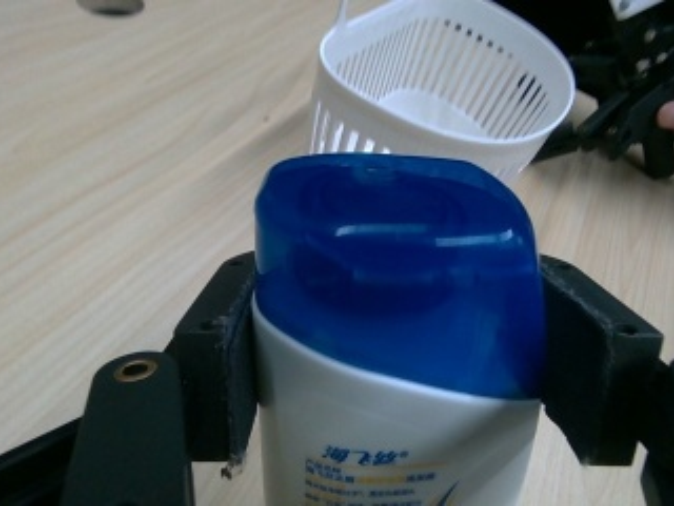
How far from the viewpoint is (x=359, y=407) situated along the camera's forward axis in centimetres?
7.2

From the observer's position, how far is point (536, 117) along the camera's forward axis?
27.1 centimetres

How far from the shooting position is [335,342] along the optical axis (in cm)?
7.1

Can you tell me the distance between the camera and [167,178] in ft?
0.89

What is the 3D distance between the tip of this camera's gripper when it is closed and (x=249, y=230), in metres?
0.16

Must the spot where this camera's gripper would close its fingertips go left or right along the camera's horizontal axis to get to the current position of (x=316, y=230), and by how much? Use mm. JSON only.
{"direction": "left", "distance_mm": 18}

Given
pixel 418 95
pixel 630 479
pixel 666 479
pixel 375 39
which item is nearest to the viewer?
pixel 666 479

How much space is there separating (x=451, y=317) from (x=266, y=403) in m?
0.04

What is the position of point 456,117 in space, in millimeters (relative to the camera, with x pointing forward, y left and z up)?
(324, -86, 98)

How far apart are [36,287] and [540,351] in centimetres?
22.2

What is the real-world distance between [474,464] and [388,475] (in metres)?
0.01

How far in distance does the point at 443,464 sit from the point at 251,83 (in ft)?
1.07

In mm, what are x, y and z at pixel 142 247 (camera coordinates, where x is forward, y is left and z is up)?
(240, 101, 3)

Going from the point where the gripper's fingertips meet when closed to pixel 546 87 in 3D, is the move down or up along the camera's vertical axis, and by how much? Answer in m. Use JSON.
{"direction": "up", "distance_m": 0.106}

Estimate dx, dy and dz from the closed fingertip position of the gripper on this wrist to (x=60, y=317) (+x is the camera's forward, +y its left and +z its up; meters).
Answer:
(0.098, 0.140, -0.023)

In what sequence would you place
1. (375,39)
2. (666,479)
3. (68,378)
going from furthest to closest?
(375,39) → (68,378) → (666,479)

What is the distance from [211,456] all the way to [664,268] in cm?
36.2

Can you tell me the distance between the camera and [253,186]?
0.28 metres

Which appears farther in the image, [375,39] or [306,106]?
[306,106]

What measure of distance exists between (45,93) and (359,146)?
217mm

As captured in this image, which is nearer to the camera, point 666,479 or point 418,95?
point 666,479

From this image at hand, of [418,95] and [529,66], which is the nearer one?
[529,66]

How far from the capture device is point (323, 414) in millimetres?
75

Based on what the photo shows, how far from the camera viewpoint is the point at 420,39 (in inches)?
11.95

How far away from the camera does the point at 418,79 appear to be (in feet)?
1.06

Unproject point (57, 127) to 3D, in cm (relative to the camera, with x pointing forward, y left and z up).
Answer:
(27.7, 16.7, 7.5)

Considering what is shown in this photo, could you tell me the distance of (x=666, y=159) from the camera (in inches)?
14.59
